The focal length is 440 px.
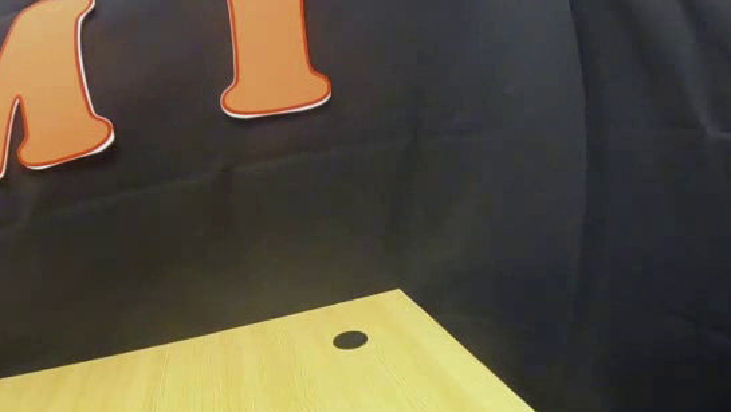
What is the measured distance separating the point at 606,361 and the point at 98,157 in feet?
2.772

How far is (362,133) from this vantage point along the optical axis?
650 millimetres

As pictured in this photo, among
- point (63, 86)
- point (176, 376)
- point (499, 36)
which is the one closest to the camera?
point (63, 86)

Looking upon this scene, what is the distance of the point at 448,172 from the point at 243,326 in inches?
17.85

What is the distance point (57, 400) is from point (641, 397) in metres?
0.935

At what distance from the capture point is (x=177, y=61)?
1.719 feet

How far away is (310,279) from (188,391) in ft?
0.932

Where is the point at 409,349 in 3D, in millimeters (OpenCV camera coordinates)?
(63, 221, 558)

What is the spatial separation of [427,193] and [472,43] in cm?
30.4

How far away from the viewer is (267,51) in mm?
564

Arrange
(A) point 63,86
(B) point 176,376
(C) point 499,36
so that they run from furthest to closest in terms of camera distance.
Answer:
(C) point 499,36 → (B) point 176,376 → (A) point 63,86

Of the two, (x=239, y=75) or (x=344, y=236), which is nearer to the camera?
(x=239, y=75)

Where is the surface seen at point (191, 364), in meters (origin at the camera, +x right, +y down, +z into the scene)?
(-0.261, 0.258, 0.562)

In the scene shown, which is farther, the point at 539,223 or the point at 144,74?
the point at 539,223

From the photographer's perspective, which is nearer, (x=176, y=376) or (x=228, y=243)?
(x=176, y=376)

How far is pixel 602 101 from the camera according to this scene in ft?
1.730

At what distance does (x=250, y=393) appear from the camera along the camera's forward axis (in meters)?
0.481

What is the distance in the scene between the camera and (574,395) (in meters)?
0.627

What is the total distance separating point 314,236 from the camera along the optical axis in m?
0.671

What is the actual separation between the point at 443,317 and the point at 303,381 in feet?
1.212

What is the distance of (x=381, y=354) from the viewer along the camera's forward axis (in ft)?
1.812

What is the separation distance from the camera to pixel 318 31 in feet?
1.905

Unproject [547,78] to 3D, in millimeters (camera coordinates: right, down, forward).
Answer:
(270, -231, 584)
